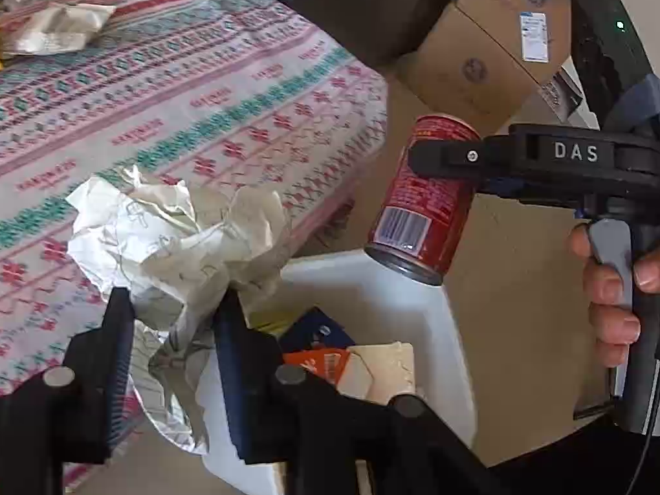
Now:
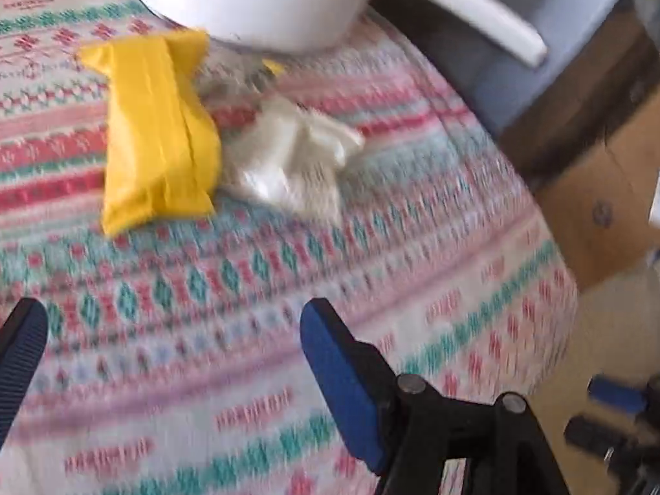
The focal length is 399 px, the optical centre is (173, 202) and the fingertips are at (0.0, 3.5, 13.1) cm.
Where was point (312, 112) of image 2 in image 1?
[78, 5]
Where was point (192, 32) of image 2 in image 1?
out of view
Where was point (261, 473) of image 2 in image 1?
[58, 220]
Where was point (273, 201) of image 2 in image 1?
[39, 51]
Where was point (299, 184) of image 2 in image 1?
[55, 37]
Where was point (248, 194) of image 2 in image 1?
[23, 53]
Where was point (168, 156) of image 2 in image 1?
out of view
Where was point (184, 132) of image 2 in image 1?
out of view
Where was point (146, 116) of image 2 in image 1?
out of view
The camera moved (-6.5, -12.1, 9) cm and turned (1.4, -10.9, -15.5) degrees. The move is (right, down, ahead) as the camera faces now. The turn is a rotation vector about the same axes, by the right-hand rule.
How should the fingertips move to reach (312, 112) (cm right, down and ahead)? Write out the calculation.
Same point in image 1: (78, 5)
Lens distortion: too large to triangulate
Depth by eye ≈ 23.9 cm
Right of the camera ≈ 8.9 cm
Down from the camera ≈ -5.7 cm
Offset = (right, down, depth) - fingertips = (8.9, -5.7, 23.9) - (0.0, 3.5, 13.1) = (8.9, -9.2, 10.8) cm
Would the fingertips close on that exact spot? no
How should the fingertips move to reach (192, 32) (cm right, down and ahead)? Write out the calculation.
Same point in image 1: out of view, so can't triangulate
Depth by eye ≈ 21.5 cm
Right of the camera ≈ 1.1 cm
Down from the camera ≈ -9.8 cm
Offset = (right, down, depth) - fingertips = (1.1, -9.8, 21.5) - (0.0, 3.5, 13.1) = (1.1, -13.3, 8.4) cm
Would the fingertips close on that exact spot? no
